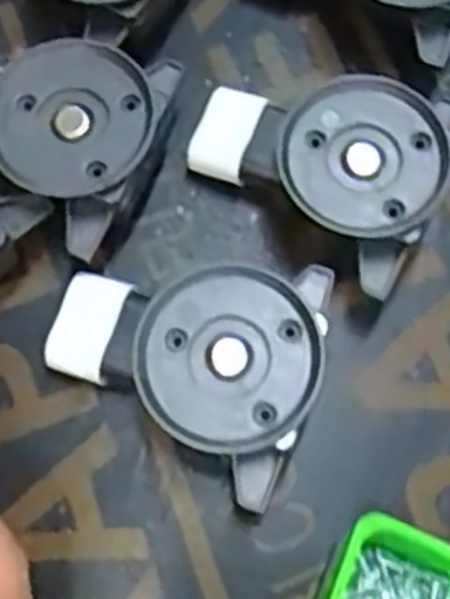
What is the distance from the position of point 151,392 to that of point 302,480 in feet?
0.16

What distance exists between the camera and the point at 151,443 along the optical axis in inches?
9.15

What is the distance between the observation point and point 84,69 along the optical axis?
0.23m

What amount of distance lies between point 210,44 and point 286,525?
0.14m

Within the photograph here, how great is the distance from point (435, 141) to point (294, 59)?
0.06 metres

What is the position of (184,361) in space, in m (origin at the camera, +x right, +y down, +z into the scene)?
(-0.009, 0.014, 0.211)

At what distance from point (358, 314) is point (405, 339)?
0.55 inches

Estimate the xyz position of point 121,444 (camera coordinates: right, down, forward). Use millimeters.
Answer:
(-26, 36, 232)

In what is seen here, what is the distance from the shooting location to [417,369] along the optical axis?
23.8 cm

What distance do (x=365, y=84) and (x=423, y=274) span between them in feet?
0.18

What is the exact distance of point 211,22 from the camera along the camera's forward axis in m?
0.26

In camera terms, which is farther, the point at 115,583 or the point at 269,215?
the point at 269,215

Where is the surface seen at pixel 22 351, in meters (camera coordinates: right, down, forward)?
(-0.052, 0.013, 0.239)

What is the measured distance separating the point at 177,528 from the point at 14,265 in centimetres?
7.8

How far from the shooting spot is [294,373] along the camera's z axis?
20.9cm

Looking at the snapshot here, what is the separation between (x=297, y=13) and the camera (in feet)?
0.86

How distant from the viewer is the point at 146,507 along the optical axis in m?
0.23

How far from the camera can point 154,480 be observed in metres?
0.23

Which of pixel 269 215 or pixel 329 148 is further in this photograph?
pixel 269 215

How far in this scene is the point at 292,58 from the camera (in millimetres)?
259

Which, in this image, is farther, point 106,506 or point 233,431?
point 106,506
